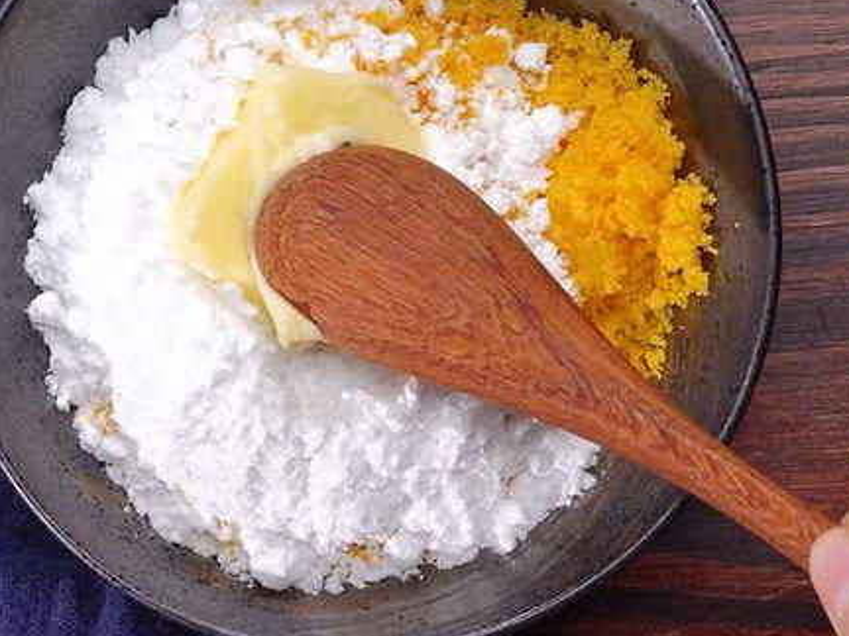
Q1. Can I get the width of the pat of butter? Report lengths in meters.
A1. roughly 0.047 meters

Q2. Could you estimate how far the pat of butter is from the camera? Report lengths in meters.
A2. roughly 0.524 meters

